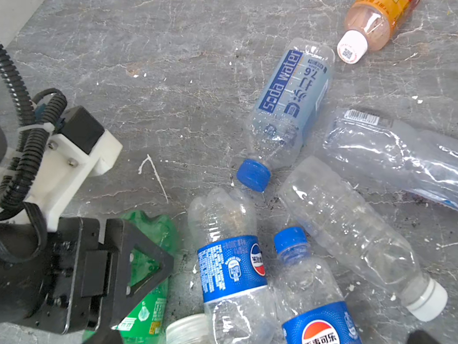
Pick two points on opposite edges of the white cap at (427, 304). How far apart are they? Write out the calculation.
Actual size ≈ 3.1 cm
Opposite edges: (416, 317), (443, 287)
Size in the image = √((443 - 416)² + (317 - 287)²) = 40 px
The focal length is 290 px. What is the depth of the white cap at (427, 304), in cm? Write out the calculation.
Distance = focal length × actual size / size in the image = 290 × 3.1 / 40 = 22.5 cm
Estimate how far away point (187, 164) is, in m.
0.348
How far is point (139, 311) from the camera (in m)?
0.250
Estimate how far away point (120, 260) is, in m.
0.202
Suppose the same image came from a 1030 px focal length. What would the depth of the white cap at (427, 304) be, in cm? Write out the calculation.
Distance = focal length × actual size / size in the image = 1030 × 3.1 / 40 = 79.8 cm
